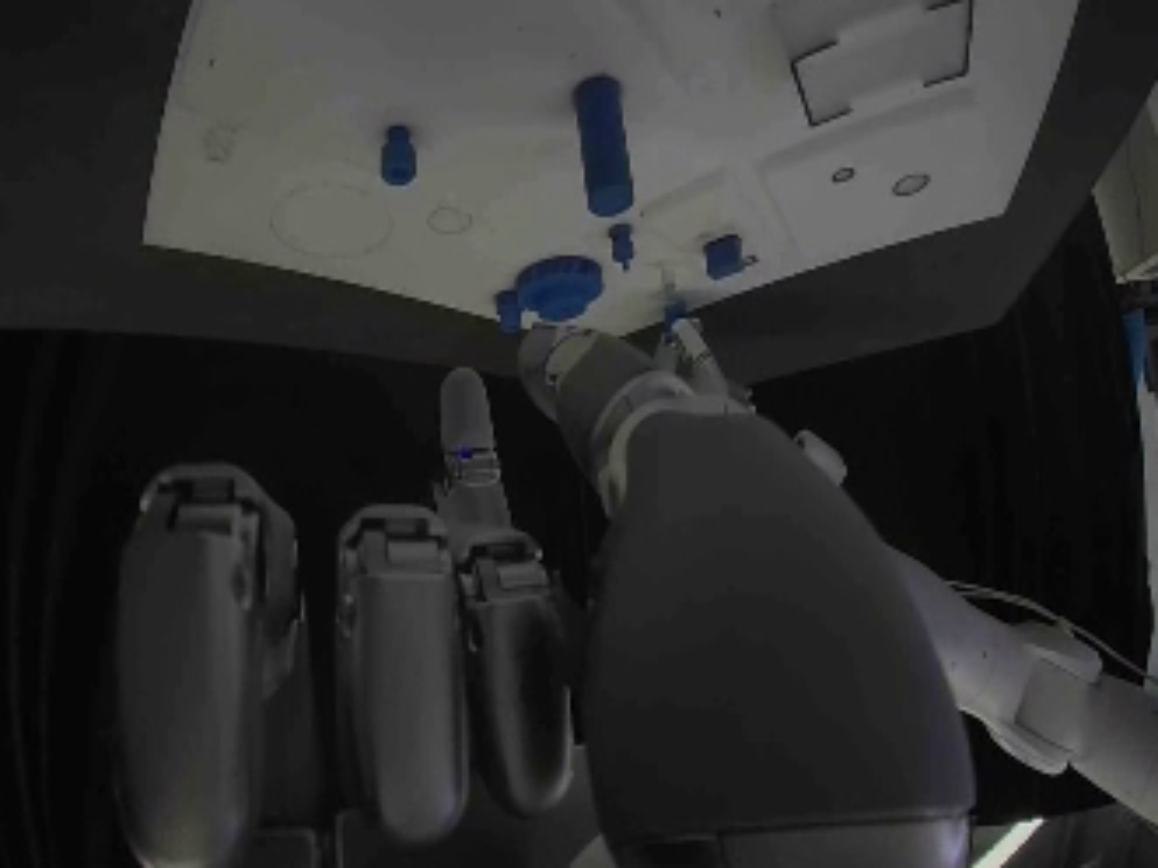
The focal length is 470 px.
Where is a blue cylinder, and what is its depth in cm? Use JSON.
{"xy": [606, 173], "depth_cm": 14.1}
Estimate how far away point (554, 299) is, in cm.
31.2
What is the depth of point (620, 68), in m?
0.137
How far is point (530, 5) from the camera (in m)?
0.111
